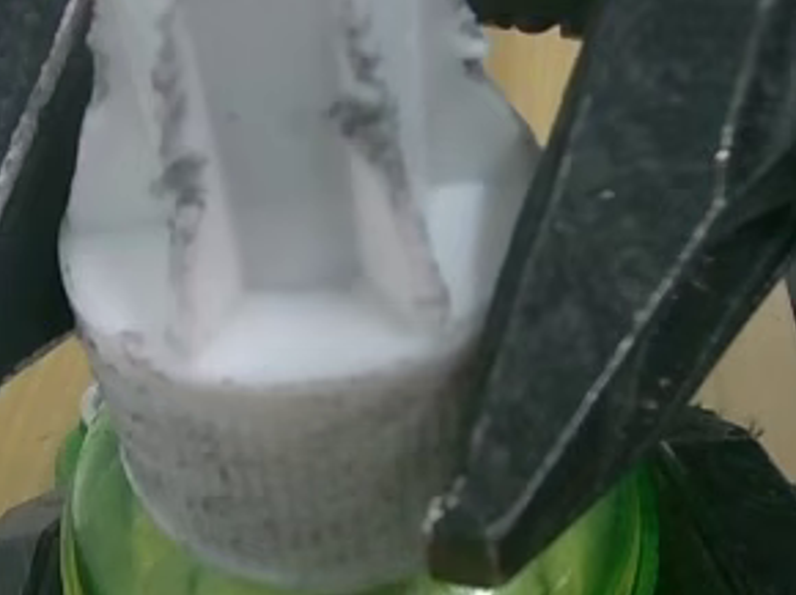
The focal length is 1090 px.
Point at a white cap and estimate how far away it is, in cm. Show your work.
Pixel: (303, 176)
Edges: (78, 171), (531, 171)
Size in pixels = 531 - 78 = 453 px
True size: about 2.5 cm
Distance from the camera = focal length * true size / size in pixels = 1090 * 2.5 / 453 = 6.0 cm
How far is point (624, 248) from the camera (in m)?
0.054
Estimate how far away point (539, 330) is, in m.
0.055
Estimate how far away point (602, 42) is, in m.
0.058
